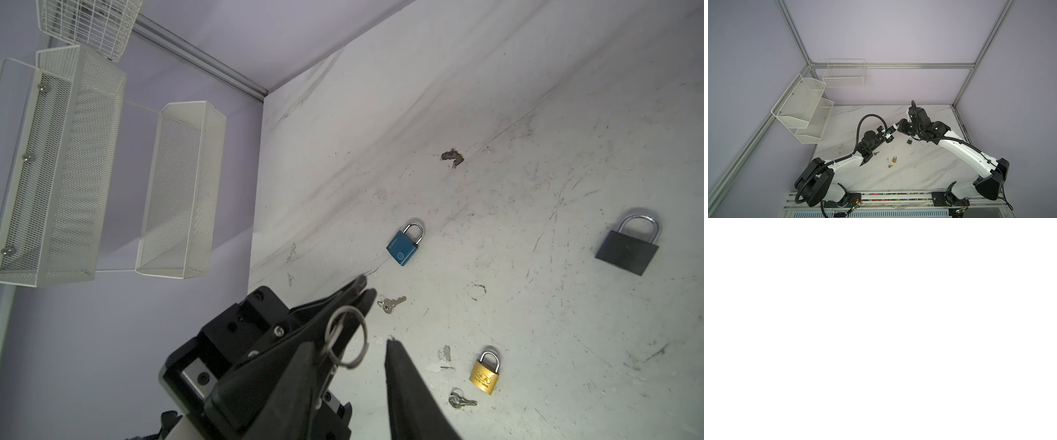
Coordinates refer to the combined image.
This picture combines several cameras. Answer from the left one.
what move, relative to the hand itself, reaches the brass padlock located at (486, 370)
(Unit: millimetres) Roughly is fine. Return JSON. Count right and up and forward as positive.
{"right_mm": 161, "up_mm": -191, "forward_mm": 112}

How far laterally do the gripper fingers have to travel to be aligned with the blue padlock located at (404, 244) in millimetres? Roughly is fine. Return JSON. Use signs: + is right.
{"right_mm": 87}

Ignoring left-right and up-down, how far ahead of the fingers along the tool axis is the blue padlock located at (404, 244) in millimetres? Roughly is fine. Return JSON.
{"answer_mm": 242}

